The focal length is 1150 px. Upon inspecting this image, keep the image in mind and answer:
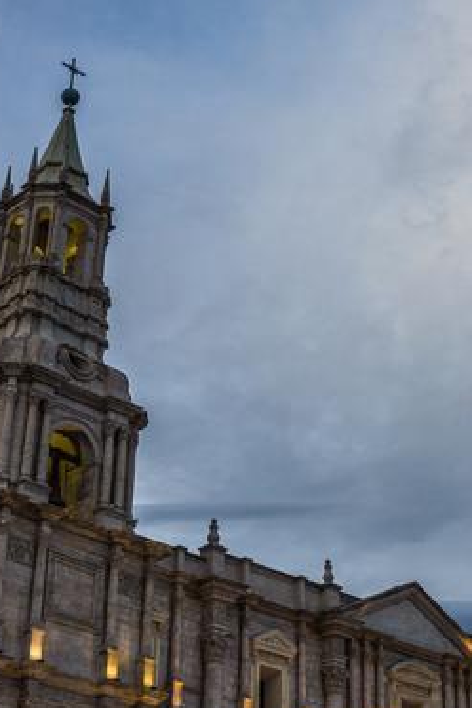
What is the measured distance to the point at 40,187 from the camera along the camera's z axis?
39203 mm

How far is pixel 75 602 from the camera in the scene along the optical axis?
3188cm

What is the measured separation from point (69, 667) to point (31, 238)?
1431 cm

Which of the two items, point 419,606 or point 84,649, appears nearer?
point 84,649

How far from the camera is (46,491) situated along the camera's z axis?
3254 centimetres

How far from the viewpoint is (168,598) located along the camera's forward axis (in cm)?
3499

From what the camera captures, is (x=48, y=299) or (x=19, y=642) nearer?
(x=19, y=642)

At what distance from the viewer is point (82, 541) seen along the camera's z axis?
32.7 metres

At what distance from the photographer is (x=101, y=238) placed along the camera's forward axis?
131 ft

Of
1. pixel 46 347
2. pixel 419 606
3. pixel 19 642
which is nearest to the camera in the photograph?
pixel 19 642

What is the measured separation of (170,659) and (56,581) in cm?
476

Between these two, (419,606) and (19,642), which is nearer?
(19,642)

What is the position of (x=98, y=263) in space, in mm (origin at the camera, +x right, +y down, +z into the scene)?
(-4693, -3097, 39348)

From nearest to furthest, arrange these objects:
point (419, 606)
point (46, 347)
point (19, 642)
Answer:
1. point (19, 642)
2. point (46, 347)
3. point (419, 606)

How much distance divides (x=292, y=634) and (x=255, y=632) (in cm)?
164

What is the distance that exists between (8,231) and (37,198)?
67.7 inches

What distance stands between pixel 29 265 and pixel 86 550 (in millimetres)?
9863

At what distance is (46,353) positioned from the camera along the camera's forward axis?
3537 cm

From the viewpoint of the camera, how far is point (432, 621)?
43884 millimetres

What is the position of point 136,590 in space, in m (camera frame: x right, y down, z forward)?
(-2.85, 6.75, 33.73)

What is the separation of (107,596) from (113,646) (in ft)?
4.38

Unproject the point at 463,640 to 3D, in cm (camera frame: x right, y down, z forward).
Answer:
(869, 1089, 4462)

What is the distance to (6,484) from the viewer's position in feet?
106
